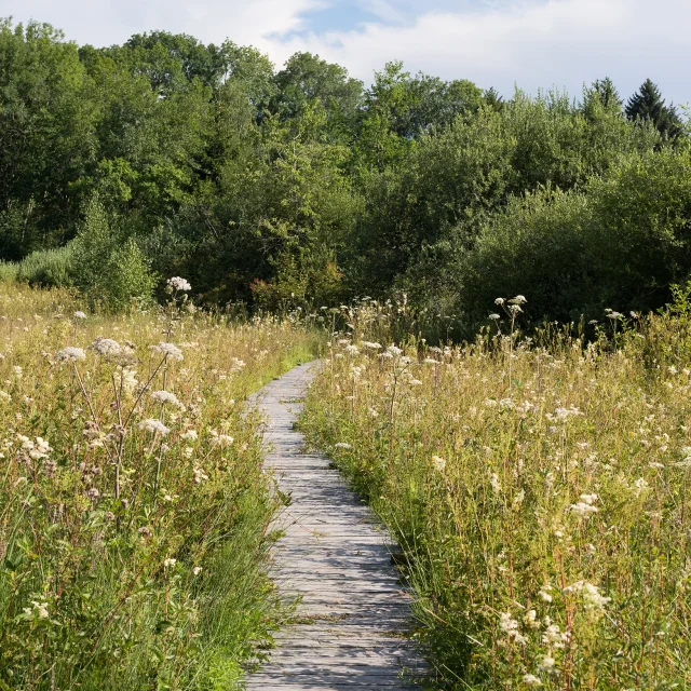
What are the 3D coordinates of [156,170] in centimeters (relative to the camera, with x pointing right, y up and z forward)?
(-905, 838, 3975)

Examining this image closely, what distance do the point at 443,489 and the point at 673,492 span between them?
1.37m

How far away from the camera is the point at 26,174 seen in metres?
45.0

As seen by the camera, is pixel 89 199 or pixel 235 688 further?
pixel 89 199

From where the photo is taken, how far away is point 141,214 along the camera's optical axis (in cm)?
4094

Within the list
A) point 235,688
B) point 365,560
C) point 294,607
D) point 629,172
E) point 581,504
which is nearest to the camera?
point 581,504

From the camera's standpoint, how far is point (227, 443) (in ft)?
14.2

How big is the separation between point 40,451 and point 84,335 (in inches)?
408

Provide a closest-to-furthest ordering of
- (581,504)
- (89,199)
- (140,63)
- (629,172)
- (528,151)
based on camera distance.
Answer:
(581,504) < (629,172) < (528,151) < (89,199) < (140,63)

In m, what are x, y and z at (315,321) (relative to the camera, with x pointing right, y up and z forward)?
(-0.86, 0.71, 24.23)

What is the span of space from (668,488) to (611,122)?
18.8 meters

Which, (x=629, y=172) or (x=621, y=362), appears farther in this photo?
(x=629, y=172)

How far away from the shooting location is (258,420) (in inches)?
249

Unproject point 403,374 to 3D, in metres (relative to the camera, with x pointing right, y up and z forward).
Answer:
(0.52, -0.26, 7.46)

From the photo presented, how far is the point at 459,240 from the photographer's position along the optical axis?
20.1m

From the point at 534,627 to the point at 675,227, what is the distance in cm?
1253

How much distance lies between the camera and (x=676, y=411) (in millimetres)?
6668

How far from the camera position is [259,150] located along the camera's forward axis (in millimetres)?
35188

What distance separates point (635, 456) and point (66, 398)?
11.9 ft

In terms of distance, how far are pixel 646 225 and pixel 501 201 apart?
24.1 feet

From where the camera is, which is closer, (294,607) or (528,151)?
(294,607)

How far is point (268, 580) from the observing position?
4.47 m

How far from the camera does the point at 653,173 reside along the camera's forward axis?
13969mm
